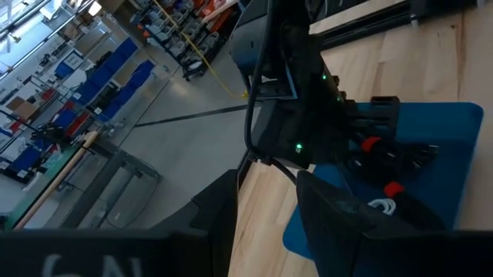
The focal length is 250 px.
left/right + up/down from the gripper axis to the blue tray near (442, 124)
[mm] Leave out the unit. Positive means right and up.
+273, -45
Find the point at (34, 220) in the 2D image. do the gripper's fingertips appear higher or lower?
higher
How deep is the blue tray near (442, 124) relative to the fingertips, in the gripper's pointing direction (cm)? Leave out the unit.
25.2
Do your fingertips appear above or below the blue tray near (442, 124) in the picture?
below
